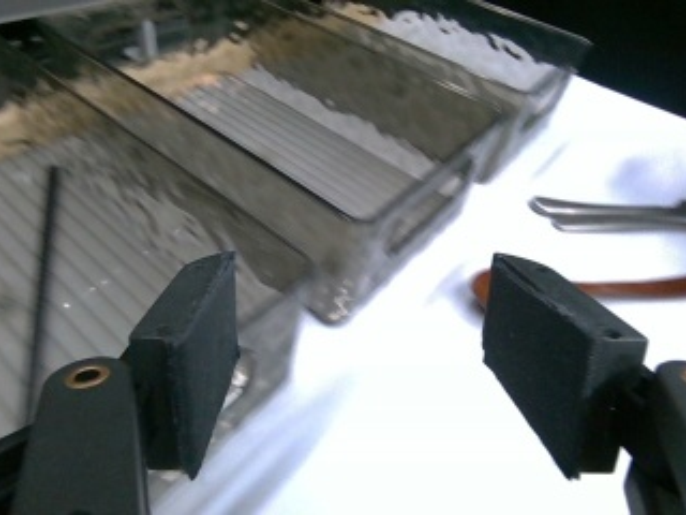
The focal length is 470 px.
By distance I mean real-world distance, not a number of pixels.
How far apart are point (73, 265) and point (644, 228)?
0.387 meters

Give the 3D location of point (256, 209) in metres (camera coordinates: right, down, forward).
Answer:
(-0.044, -0.024, 0.235)

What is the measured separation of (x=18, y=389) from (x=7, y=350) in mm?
23

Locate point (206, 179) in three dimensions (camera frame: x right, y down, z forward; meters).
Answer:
(-0.074, -0.043, 0.250)

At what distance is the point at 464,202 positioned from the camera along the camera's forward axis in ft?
1.085

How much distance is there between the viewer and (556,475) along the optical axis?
8.50 inches

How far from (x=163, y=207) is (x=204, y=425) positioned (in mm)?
173

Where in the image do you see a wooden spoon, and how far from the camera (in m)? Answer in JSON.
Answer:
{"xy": [639, 288], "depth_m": 0.299}

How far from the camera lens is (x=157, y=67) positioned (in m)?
0.363

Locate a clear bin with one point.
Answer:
[189,230]

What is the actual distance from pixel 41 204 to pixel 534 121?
0.367 metres

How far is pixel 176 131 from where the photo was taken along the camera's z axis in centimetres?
24.5

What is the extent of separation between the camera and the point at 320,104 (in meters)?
0.373

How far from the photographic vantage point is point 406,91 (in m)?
0.319

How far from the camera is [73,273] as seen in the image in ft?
0.798

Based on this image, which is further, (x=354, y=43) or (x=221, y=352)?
(x=354, y=43)

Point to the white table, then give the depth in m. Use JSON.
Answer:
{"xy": [404, 428], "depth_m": 0.219}

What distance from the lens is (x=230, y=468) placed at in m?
0.193

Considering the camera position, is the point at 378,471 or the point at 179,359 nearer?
the point at 179,359

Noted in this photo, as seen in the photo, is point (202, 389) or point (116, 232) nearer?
point (202, 389)
